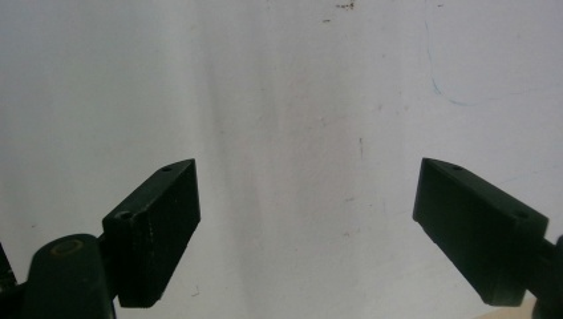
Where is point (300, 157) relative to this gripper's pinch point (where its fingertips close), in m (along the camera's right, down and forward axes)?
(0.005, -0.010, 0.091)

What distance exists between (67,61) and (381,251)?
251mm

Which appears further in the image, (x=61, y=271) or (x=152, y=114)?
(x=152, y=114)

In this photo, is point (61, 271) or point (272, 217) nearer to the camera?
point (61, 271)

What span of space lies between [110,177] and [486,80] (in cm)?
28.1

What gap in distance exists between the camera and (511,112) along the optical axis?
0.234 meters

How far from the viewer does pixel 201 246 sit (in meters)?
0.199

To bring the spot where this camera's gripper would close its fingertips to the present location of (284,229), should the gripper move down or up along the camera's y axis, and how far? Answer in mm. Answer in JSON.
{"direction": "down", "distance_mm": 42}

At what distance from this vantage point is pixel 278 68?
0.189 m

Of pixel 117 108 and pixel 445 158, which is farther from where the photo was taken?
pixel 445 158

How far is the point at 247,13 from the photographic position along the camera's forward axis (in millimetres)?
179

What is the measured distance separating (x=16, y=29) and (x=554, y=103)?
38.5 centimetres

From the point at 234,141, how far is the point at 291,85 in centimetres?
5.3

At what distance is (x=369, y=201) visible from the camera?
0.221 metres

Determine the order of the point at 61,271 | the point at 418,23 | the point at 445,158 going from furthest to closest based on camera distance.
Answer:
the point at 445,158 → the point at 418,23 → the point at 61,271

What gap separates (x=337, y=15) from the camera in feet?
0.627

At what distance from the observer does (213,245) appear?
0.658ft

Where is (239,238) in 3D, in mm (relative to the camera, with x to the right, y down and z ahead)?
(-29, 55, 204)

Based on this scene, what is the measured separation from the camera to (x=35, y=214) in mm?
174

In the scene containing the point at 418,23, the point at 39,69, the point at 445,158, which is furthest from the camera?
the point at 445,158

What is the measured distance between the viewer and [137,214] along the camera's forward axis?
0.213 ft

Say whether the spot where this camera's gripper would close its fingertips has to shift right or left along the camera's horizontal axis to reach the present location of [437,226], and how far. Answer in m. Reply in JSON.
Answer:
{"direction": "right", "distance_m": 0.041}

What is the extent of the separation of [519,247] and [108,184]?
0.199 meters

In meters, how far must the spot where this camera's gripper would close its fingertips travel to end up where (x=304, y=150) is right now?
0.092

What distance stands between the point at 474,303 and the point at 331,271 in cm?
15.0

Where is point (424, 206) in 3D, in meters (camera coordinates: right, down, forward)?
(0.050, 0.016, 0.100)

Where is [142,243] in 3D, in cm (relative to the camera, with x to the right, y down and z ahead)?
(-3.2, 1.9, 6.6)
